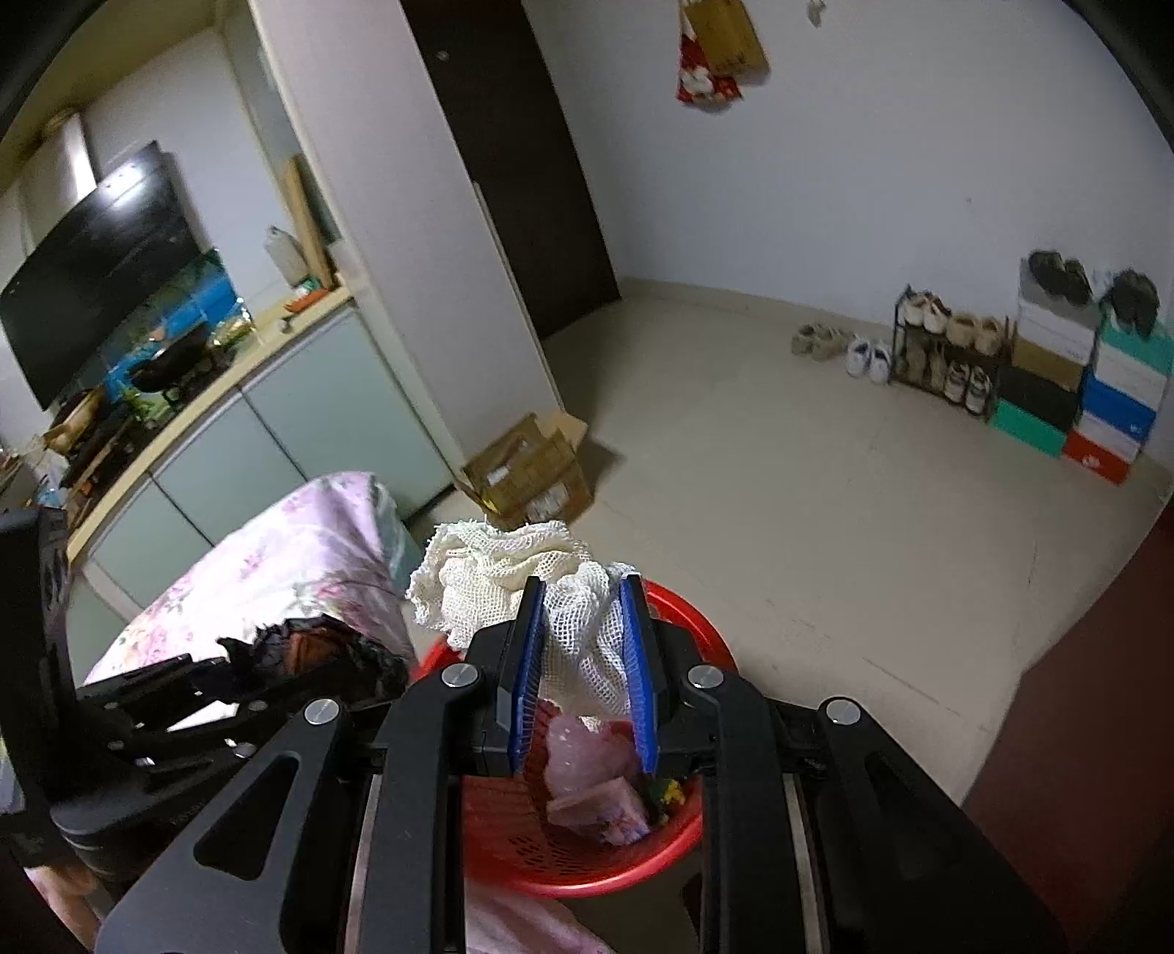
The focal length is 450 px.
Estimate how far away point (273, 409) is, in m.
0.99
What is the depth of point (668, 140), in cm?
147.5
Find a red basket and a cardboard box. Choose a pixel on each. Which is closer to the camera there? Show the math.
Red basket: at (511, 846), depth: about 20.9 cm
Cardboard box: at (527, 478), depth: about 110.5 cm
Depths: 20.9 < 110.5
Answer: red basket
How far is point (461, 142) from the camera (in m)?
1.49
